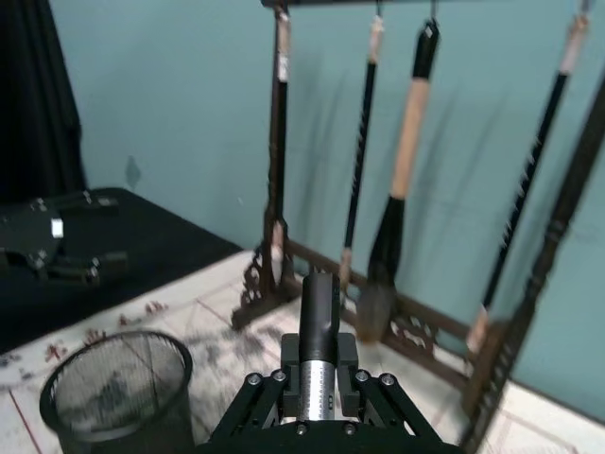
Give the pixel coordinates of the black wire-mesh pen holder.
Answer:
[118, 401]

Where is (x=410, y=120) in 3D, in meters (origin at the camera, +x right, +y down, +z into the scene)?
(0.074, -0.071, 0.248)

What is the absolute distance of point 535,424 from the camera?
1.074 ft

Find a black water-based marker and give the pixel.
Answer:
(320, 307)

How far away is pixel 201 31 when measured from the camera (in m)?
0.54

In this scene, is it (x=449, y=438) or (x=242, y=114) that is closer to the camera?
(x=449, y=438)

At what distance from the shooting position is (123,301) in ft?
1.51

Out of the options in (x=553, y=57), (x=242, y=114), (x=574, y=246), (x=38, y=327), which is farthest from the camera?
(x=242, y=114)

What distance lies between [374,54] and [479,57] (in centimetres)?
12.5

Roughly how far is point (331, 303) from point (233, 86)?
1.465 feet

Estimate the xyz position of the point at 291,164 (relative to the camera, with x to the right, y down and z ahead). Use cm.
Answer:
(-1.2, -8.5, 50.1)

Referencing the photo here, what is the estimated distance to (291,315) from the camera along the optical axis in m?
0.45

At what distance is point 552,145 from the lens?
31.0 cm

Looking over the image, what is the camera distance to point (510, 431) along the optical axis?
32.1cm

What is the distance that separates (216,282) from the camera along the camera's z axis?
0.51m

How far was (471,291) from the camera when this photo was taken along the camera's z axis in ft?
1.28

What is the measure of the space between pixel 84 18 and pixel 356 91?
633 millimetres

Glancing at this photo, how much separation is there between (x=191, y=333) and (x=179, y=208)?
351 millimetres

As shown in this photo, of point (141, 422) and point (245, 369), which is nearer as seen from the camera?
point (141, 422)
